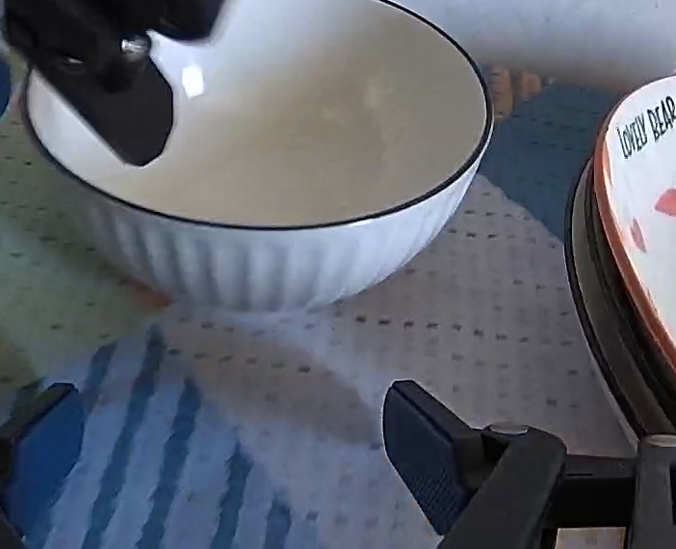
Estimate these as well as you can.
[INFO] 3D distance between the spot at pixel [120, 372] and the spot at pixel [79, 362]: 1.1 centimeters
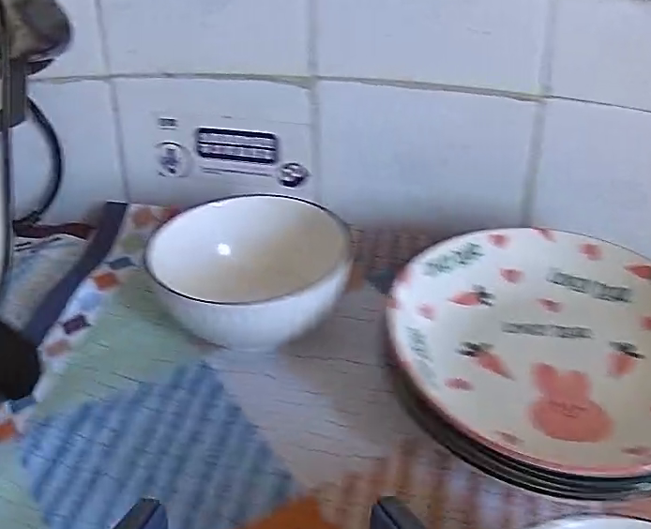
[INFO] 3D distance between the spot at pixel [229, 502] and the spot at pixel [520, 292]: 21.8 centimeters
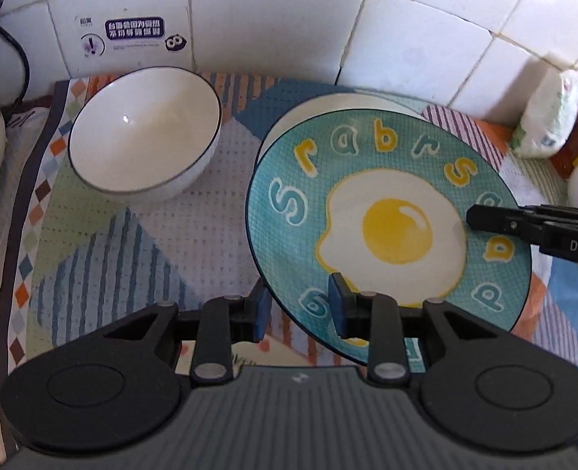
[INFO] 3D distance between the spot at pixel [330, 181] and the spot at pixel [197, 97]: 12.0 centimeters
